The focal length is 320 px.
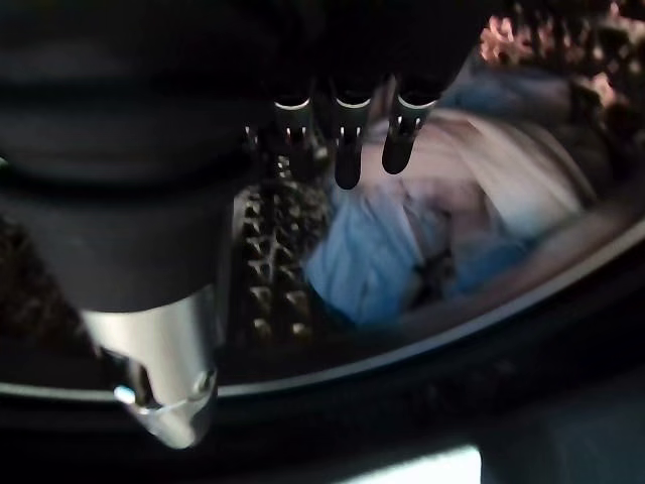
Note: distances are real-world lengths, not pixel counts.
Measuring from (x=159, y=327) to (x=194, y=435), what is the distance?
0.04 metres

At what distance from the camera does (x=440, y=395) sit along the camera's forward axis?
0.436 feet

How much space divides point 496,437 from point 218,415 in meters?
0.12

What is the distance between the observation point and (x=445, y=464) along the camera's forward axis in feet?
0.40

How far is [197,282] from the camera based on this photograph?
67 millimetres

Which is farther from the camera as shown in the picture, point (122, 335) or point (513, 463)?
point (513, 463)

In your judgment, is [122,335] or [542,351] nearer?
[122,335]

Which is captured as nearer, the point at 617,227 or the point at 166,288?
the point at 166,288

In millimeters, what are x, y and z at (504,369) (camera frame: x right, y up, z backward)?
(82, -46, -132)

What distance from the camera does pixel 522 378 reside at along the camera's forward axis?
12.6 cm

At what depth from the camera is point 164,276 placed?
61mm

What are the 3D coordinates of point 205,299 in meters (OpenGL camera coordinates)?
(-0.023, -0.010, -0.072)

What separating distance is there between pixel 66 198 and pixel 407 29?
70 mm

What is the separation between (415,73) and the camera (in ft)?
0.25

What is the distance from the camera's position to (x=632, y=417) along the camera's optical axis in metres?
0.10

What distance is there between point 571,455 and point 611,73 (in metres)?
0.22

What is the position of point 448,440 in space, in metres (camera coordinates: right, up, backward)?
(0.053, -0.068, -0.119)

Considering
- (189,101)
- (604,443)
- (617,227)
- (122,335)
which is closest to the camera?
(189,101)

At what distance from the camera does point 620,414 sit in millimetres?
103

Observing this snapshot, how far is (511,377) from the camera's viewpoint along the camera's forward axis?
0.422ft

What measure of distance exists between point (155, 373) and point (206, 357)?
1.2cm

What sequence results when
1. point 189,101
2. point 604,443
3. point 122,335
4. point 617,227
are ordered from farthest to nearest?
1. point 617,227
2. point 604,443
3. point 122,335
4. point 189,101
